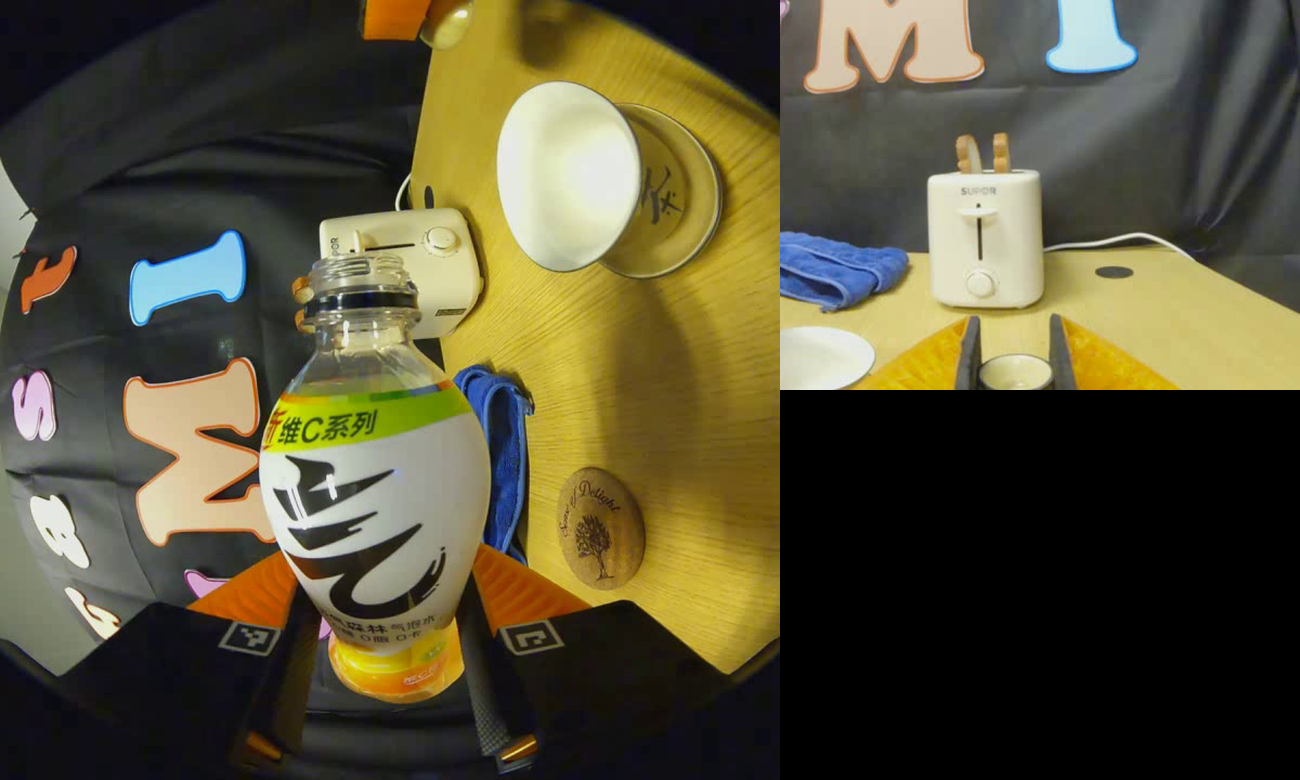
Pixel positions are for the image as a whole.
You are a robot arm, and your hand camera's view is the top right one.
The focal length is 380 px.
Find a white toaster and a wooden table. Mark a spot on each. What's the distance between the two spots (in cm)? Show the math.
White toaster: pixel (984, 236), depth ≈ 42.0 cm
Wooden table: pixel (1232, 336), depth ≈ 29.6 cm
Gap in the image plane ≈ 26.6 cm
Depth gap = 42.0 - 29.6 = 12.4 cm
Total distance = √(gap in the image plane² + depth gap²) = √(26.6² + 12.4²) = 29.3 cm
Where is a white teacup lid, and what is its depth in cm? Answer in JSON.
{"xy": [1016, 384], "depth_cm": 11.1}
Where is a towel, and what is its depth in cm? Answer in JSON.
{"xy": [813, 267], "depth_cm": 43.7}
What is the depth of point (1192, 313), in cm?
37.0
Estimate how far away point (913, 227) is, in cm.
77.7
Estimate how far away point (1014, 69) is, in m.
0.752
